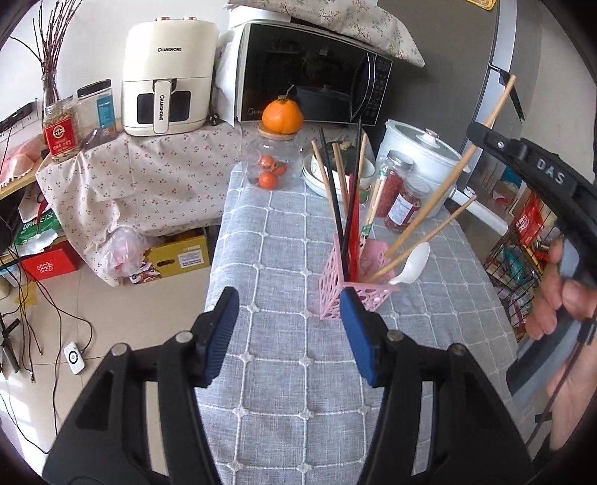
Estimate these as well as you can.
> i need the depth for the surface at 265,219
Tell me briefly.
Its depth is about 41.9 cm.
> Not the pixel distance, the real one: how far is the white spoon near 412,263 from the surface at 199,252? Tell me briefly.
They're about 57.4 cm apart.
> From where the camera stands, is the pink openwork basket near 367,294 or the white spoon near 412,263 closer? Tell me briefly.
Looks like the white spoon.
